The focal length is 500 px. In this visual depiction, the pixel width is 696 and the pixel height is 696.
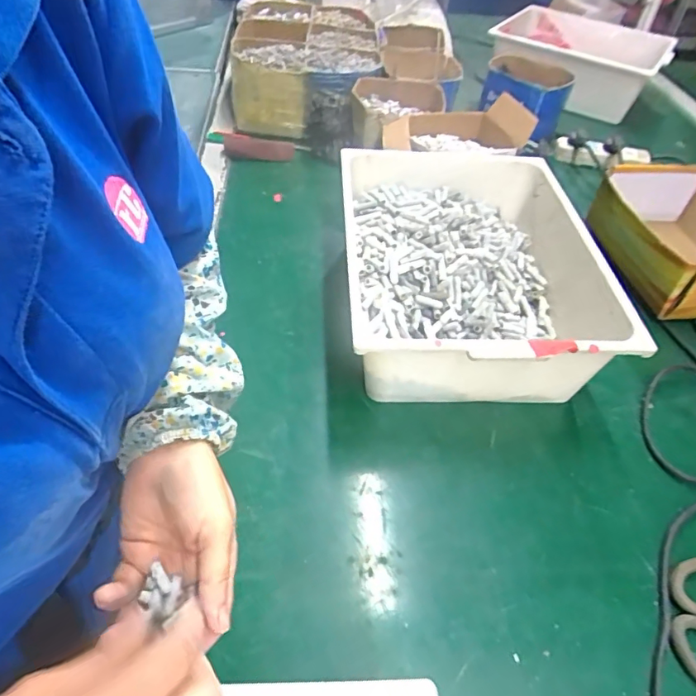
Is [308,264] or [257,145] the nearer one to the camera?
[308,264]

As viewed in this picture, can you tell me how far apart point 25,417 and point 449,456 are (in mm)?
395

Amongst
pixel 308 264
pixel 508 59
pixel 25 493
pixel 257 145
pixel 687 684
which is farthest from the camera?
pixel 508 59

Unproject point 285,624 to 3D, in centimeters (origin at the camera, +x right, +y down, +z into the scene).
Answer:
(-5.0, 22.2, 39.9)

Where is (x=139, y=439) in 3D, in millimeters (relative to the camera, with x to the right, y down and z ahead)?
(-127, 55, 302)

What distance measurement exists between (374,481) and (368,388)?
10.5cm

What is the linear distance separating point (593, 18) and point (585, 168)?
939 mm

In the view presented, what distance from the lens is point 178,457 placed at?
0.30 m

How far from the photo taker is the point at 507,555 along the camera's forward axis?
1.429 ft

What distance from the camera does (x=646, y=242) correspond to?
24.55 inches

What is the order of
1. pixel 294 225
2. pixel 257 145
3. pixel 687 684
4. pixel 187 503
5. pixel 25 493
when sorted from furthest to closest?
pixel 257 145, pixel 294 225, pixel 687 684, pixel 187 503, pixel 25 493

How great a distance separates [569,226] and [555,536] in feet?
1.22

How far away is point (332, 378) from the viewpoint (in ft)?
1.85

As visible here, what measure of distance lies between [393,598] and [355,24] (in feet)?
3.78

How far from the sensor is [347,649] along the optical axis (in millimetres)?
386

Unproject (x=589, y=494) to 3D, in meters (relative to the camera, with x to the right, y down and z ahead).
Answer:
(0.232, 0.141, 0.478)

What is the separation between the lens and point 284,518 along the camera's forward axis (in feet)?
1.49

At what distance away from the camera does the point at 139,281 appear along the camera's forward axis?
0.784 ft

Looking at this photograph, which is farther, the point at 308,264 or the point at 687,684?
the point at 308,264

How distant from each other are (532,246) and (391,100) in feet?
1.30

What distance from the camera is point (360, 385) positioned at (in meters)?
0.56

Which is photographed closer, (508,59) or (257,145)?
(257,145)

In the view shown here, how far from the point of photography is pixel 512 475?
1.609 ft
